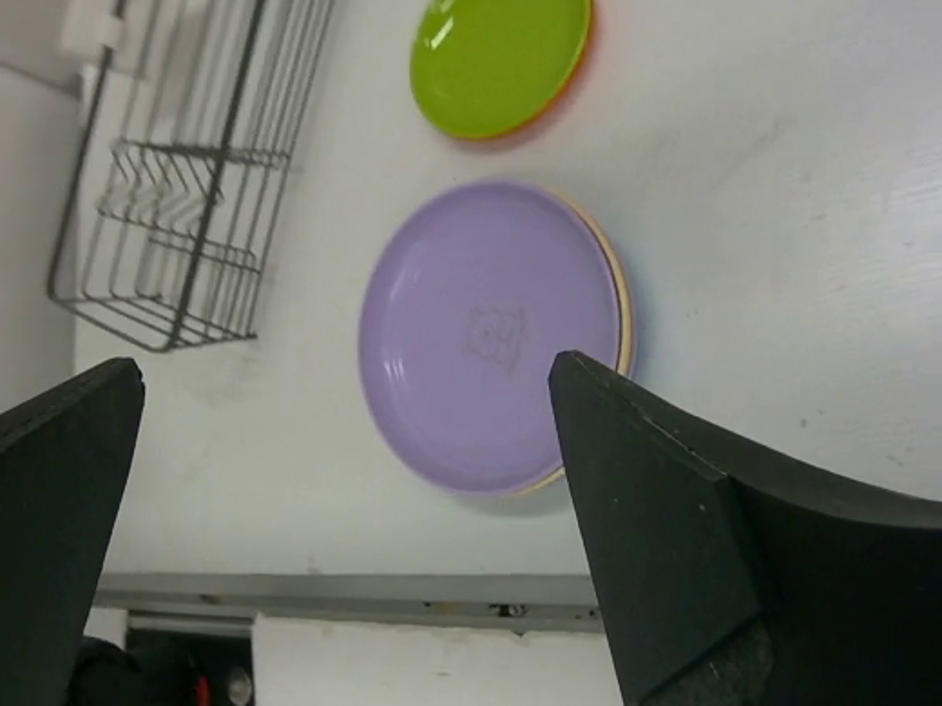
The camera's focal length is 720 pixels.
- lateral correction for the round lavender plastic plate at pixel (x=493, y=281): Right.
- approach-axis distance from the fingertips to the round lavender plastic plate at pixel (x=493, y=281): 0.22 m.
